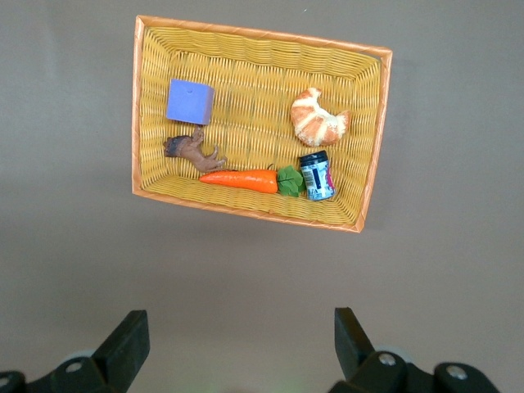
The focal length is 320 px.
Question: How far is the toy croissant at (319, 128) beyond where the jaws currently end, along the gripper axis? Use cm.
Answer: 36.4

Question: What distance lies between the cube at (190, 100) and the tips of the gripper? Use cm.
Answer: 41.8

Question: How much do the fingers need to go left or right to get in line with the toy croissant at (319, 128)? Use cm. Use signs: + is left.
Answer: -10.4

Question: Vertical offset of the toy croissant at (319, 128) w.r.t. gripper axis, end-effector frame. Use cm. Count down as positive.
Answer: -12.9

